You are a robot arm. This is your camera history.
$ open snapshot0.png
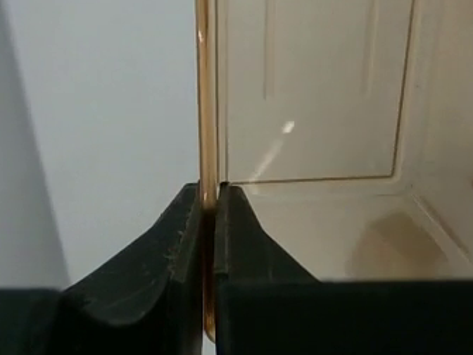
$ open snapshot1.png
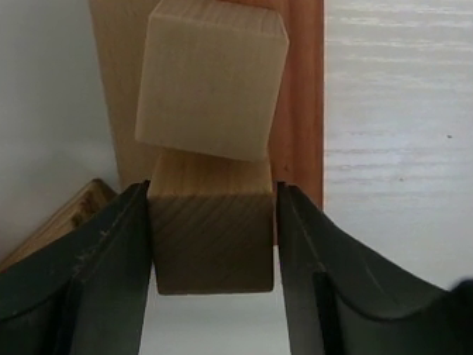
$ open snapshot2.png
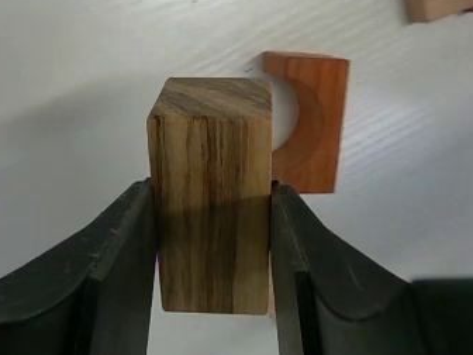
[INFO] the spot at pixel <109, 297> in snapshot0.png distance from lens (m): 0.07
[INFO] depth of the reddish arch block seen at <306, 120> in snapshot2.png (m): 0.25
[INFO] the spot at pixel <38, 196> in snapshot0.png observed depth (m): 0.65
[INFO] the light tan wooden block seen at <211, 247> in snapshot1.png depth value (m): 0.13
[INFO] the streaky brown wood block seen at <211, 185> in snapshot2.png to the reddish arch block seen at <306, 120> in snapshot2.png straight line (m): 0.12
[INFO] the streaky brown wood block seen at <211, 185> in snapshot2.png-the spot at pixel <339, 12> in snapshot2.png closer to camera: streaky brown wood block seen at <211, 185> in snapshot2.png
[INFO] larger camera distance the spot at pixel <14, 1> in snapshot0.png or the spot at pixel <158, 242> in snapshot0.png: spot at pixel <14, 1> in snapshot0.png
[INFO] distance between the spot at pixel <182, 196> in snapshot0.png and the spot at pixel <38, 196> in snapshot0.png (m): 0.57
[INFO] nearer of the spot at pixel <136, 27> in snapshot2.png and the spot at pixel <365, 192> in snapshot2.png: spot at pixel <136, 27> in snapshot2.png
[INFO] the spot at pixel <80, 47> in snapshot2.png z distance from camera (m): 0.23
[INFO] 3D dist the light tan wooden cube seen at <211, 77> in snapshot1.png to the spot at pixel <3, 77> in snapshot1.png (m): 0.08
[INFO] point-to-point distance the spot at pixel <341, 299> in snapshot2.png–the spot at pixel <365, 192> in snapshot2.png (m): 0.22
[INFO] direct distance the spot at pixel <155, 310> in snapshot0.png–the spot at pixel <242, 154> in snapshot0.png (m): 0.11
